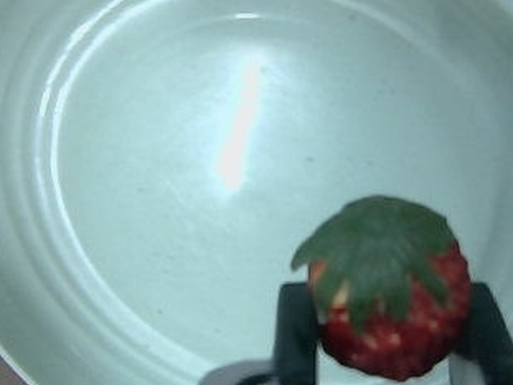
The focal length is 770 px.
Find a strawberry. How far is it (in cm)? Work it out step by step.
Pixel: (383, 288)
Endpoints: (354, 203), (423, 374)
Apparent span = sqrt((423 - 354)^2 + (374 - 203)^2) = 184 px
True span: about 3.3 cm
Distance = focal length * true span / apparent span = 770 * 3.3 / 184 = 13.8 cm
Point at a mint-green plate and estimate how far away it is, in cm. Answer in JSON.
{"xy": [155, 159], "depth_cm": 22.8}
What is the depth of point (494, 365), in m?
0.121
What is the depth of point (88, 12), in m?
0.204
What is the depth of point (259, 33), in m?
0.204
